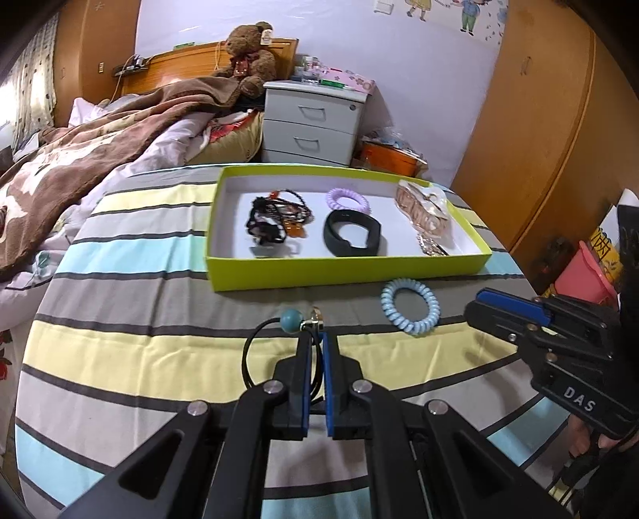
The distance between the lens and the point at (441, 113) is 101.5 cm.
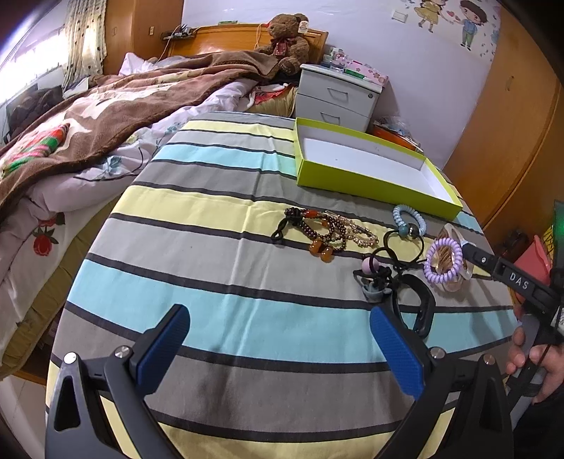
The distance between the lens and the point at (269, 224) is 20.3 cm.
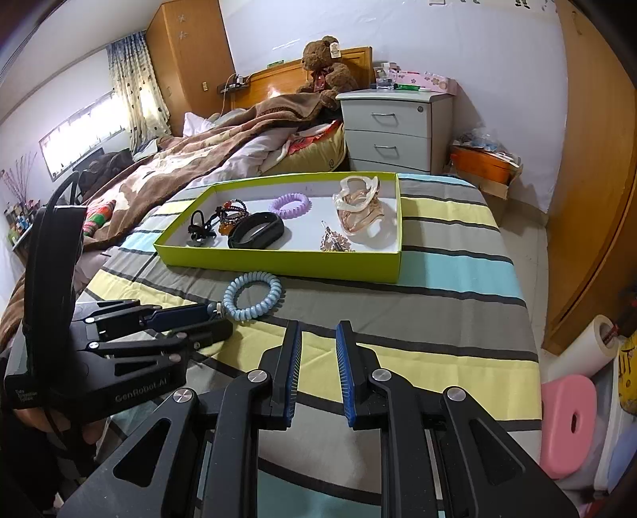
The distance between the lens and the point at (514, 273) is 17.6 cm.
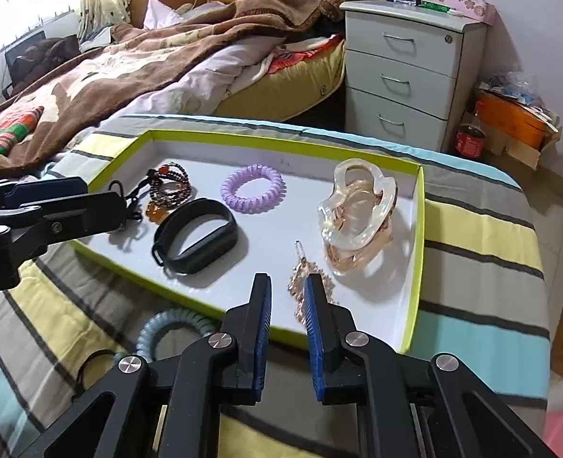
The distance between the lens and the point at (484, 102) is 77.2 cm.
